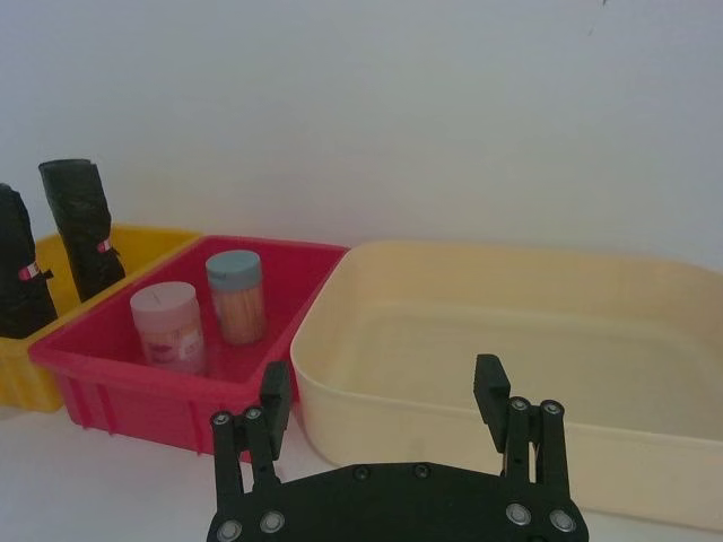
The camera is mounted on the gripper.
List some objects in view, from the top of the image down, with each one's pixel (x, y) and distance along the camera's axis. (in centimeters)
1. black plastic bag roll: [77, 201], 42.5 cm
2. black plastic bag roll: [26, 304], 36.0 cm
3. beige plastic bin: [632, 348], 43.0 cm
4. red plastic bin: [103, 378], 28.9 cm
5. yellow plastic bin: [25, 385], 34.0 cm

